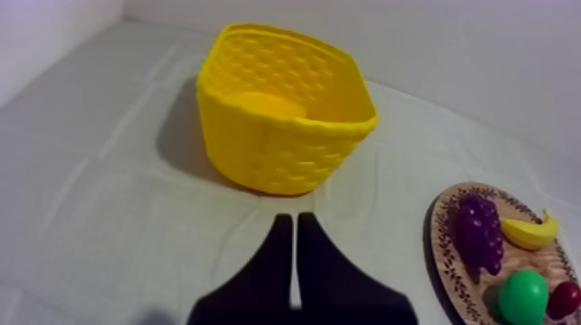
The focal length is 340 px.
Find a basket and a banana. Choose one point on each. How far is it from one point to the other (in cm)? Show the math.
Basket: at (271, 65), depth ≈ 50.9 cm
Banana: at (529, 235), depth ≈ 41.0 cm
Offset in the image plane ≈ 47.9 cm
Depth offset = 50.9 - 41.0 = 9.9 cm
Distance = sqrt(offset in the image plane^2 + depth offset^2) = sqrt(47.9^2 + 9.9^2) = 48.9 cm
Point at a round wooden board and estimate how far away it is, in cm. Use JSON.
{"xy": [470, 285], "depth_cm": 34.3}
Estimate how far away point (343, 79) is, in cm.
47.9
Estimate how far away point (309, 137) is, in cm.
32.0
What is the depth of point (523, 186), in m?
0.57
